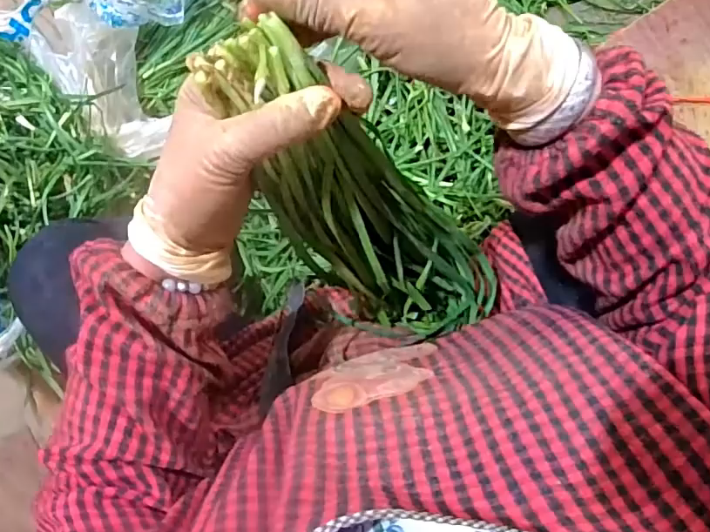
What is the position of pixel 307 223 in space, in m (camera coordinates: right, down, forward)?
(-0.028, -0.025, 0.317)

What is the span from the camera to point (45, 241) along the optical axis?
1.405ft

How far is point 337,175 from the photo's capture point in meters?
0.290

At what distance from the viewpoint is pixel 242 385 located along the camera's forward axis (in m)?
0.467

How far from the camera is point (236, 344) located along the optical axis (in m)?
0.488

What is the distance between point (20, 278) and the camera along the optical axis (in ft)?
1.376

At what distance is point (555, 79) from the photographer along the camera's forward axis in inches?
8.56

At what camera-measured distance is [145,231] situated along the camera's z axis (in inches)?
10.40

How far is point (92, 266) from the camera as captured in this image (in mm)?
258

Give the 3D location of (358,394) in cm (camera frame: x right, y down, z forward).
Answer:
(0.4, 7.6, 31.3)

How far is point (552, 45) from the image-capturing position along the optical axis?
0.713 feet
